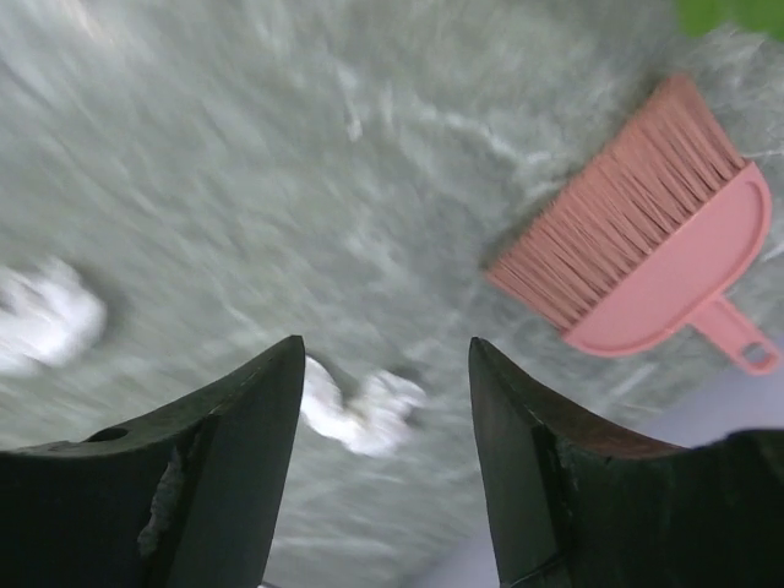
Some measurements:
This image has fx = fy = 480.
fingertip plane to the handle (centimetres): 8.0
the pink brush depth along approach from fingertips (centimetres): 8.5
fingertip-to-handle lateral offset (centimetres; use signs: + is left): -18.5
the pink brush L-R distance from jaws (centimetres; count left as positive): -11.9
